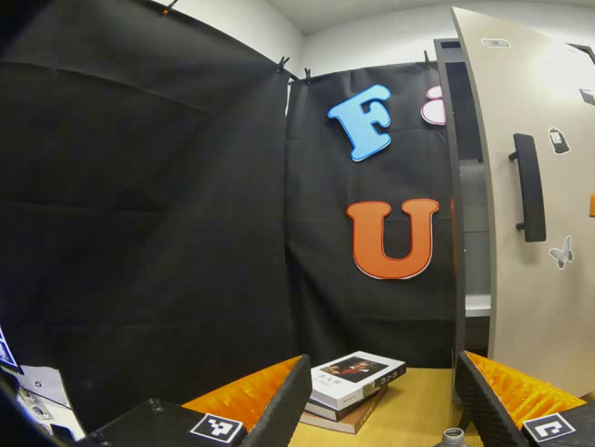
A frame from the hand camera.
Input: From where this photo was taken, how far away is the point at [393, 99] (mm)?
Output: 989 mm.
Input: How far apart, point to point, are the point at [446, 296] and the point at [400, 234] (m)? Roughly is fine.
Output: 0.27 m.
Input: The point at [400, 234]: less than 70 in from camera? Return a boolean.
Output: True
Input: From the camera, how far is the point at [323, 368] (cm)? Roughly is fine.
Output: 63 cm.
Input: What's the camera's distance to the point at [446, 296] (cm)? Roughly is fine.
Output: 79 cm.
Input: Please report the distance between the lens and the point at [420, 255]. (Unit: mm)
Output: 848 mm.
